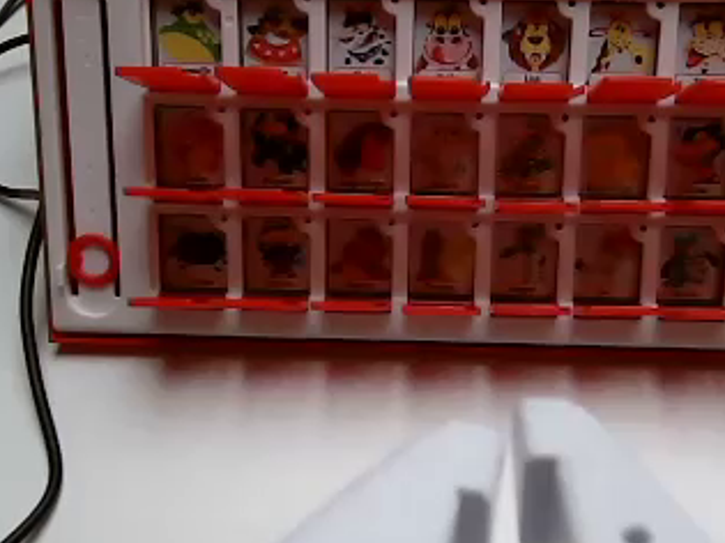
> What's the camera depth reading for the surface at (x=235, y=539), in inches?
10 in
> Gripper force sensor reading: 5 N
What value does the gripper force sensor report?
The gripper force sensor reports 5 N.
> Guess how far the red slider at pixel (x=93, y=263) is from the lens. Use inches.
12 in
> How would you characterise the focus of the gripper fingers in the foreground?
Blurry and out of focus.
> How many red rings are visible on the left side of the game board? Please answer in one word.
One
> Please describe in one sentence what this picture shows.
A red and white game board with rows of cartoon animal cards in flip-up frames lies on a white surface, with pale gripper fingers in the foreground and black cable at the left.
